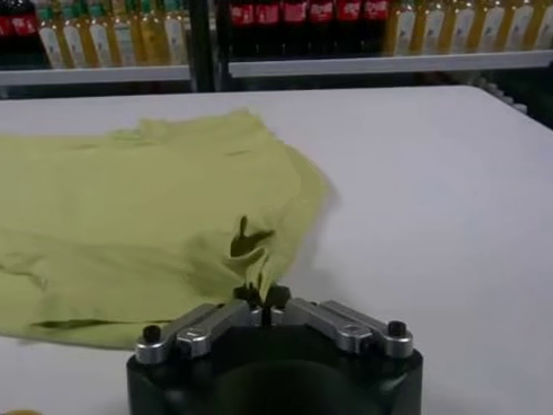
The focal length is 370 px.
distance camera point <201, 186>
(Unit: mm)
Approximately 363mm
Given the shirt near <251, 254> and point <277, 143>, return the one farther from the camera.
Point <277, 143>
